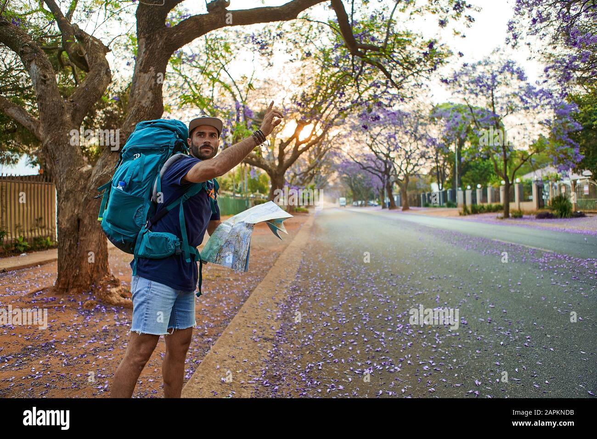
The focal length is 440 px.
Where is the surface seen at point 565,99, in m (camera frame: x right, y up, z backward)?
(14.50, 6.52, -24.16)

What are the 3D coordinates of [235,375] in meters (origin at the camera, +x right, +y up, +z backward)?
(-0.52, -1.29, -3.68)

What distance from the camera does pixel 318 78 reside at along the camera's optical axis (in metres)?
15.6

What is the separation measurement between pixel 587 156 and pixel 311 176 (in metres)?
22.0

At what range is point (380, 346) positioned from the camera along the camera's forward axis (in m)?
4.29

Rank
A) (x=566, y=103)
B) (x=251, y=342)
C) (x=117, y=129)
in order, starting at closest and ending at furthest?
(x=251, y=342) → (x=117, y=129) → (x=566, y=103)

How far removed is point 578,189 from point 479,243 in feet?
63.2

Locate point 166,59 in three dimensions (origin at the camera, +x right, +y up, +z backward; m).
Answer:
(-1.79, 2.17, -6.02)

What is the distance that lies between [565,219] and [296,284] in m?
19.7

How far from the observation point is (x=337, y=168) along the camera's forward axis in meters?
61.7

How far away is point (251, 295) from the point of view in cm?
674

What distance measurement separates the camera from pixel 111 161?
236 inches

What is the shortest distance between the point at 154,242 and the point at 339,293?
16.2ft

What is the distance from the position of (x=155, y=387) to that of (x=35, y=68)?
16.5 ft

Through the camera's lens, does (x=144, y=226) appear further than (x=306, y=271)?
No

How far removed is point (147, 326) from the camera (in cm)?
230

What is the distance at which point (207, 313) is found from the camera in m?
5.84

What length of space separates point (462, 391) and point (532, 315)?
2429 mm

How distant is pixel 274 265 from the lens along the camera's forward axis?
33.0 ft

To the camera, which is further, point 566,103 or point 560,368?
point 566,103

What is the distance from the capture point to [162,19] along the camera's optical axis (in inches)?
239

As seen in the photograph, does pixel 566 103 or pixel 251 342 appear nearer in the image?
pixel 251 342

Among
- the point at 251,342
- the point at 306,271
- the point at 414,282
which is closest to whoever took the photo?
the point at 251,342
